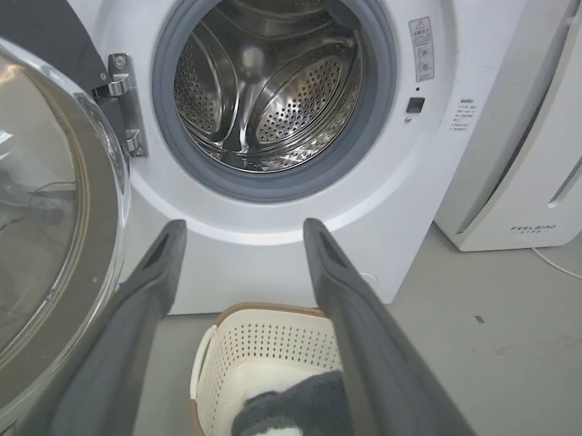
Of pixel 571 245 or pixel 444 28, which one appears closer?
pixel 444 28

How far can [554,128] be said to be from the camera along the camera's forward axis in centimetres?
68.8

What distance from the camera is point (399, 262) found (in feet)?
2.094

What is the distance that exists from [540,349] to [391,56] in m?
0.724

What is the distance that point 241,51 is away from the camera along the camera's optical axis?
694mm

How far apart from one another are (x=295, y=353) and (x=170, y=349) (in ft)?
0.855

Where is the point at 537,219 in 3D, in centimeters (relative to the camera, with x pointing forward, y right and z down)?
(88.1, 67.3, 0.4)

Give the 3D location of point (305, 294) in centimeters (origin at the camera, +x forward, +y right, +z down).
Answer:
(65.2, 3.0, 16.4)

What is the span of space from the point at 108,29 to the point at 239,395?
0.615 metres

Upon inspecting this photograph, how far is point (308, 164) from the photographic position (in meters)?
0.519

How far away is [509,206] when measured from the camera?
0.831 metres

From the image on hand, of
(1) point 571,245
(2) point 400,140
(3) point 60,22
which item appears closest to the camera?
(3) point 60,22

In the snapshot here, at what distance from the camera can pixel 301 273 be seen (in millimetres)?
607

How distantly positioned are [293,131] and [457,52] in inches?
15.93

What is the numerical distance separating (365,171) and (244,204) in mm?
210

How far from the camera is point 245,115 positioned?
0.787 metres

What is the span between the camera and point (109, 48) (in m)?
0.333

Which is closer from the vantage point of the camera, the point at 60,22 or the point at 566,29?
the point at 60,22

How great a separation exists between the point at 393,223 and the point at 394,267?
124mm

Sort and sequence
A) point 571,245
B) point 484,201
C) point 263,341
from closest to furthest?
point 263,341
point 484,201
point 571,245

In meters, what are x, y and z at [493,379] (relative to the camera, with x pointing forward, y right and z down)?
(0.642, 0.406, 0.327)

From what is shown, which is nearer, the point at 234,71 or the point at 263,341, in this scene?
the point at 263,341

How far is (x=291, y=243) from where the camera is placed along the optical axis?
0.552m
